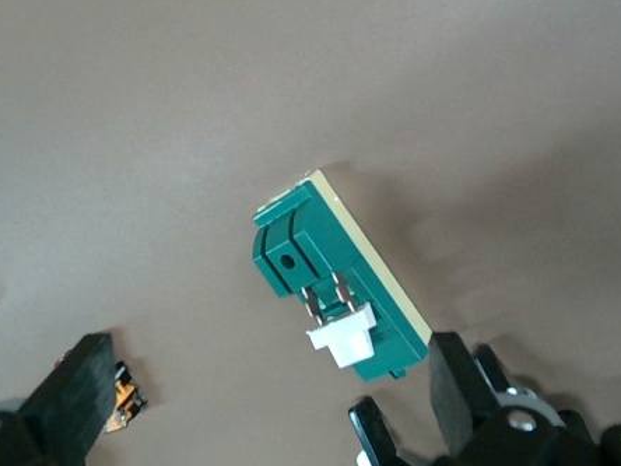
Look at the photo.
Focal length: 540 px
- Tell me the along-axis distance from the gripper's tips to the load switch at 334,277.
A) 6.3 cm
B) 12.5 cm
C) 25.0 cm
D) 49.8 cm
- B) 12.5 cm
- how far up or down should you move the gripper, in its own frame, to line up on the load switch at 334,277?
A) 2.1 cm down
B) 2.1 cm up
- A) 2.1 cm down
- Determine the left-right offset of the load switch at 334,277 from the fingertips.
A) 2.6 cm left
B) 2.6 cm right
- B) 2.6 cm right
